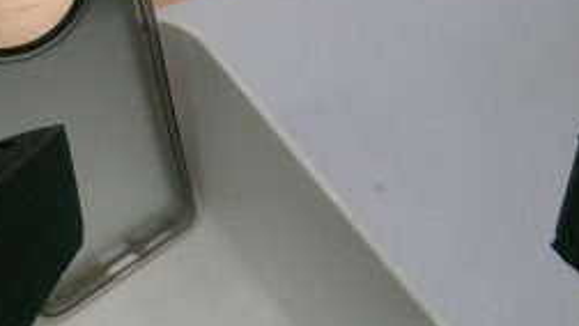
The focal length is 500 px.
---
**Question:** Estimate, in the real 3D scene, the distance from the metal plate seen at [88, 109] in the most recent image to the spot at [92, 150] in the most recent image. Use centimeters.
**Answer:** About 1.7 cm.

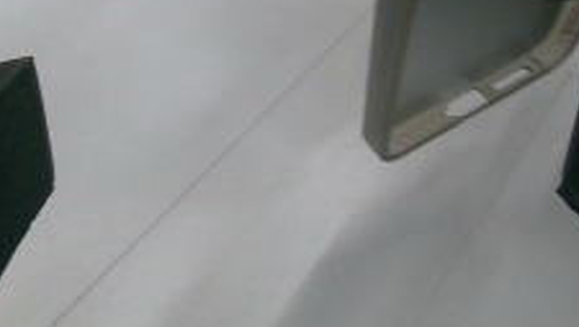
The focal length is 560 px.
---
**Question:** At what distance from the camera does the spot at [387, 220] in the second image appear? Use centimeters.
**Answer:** About 21.7 cm.

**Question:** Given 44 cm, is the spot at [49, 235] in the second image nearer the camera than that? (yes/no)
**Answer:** Yes.

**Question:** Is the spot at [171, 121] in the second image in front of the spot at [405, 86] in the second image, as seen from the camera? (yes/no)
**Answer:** No.

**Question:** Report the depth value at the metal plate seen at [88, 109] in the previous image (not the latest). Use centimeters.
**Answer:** About 17.6 cm.

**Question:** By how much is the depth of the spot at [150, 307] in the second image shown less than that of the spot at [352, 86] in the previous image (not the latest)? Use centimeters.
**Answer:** 13.0 cm.

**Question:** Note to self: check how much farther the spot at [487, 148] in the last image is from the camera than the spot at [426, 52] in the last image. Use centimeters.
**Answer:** About 8.7 cm.

